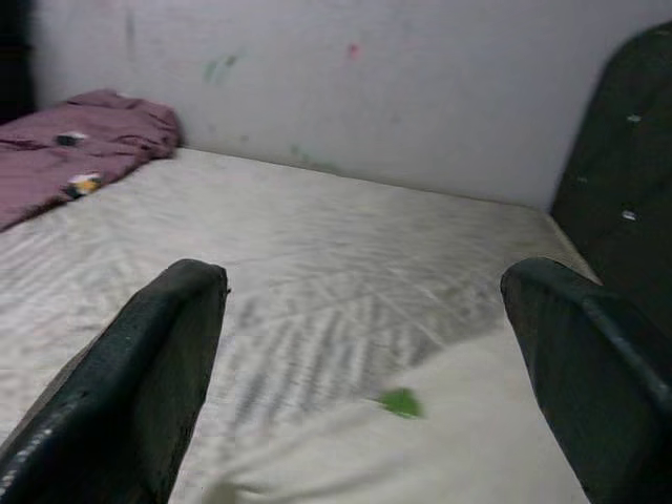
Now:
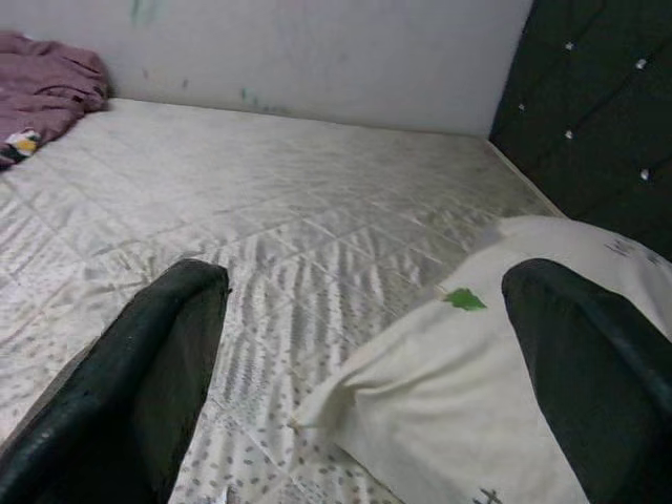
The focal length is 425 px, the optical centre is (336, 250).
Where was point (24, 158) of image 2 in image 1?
[81, 196]
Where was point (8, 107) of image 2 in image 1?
[85, 152]
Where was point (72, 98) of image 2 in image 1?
[141, 146]
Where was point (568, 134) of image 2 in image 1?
[628, 215]
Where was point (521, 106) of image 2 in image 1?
[582, 179]
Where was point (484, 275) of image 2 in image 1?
[440, 374]
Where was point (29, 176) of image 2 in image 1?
[76, 213]
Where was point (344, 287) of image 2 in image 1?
[321, 359]
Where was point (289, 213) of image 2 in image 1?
[295, 272]
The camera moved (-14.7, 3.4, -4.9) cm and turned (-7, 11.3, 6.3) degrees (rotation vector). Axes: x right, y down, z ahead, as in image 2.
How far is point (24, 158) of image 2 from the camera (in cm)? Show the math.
Match in image 1: (81, 196)
Lens distortion: small
With the camera's turn undone = (81, 196) rotated by (7, -11.3, -6.3) degrees = (-66, 168)
Disparity in x = -66 − 24 = -90 px
Pixels from centre = -66 − 336 = -402 px
Depth = (focal length × move right − pixels from centre × move ahead) ÷ disparity = (425 × (-14.7) − (-402) × (-4.9)) ÷ (-90) = (-6247.5 − 1969.8) ÷ (-90) = -8217.3 ÷ (-90) = 91.3 cm
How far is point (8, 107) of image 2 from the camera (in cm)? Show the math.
Match in image 1: (85, 152)
Lens distortion: small
With the camera's turn undone = (85, 152) rotated by (7, -11.3, -6.3) degrees = (-73, 114)
Disparity in x = -73 − 8 = -81 px
Pixels from centre = -73 − 336 = -409 px
Depth = (focal length × move right − pixels from centre × move ahead) ÷ disparity = (425 × (-14.7) − (-409) × (-4.9)) ÷ (-81) = (-6247.5 − 2004.1) ÷ (-81) = -8251.6 ÷ (-81) = 101.9 cm
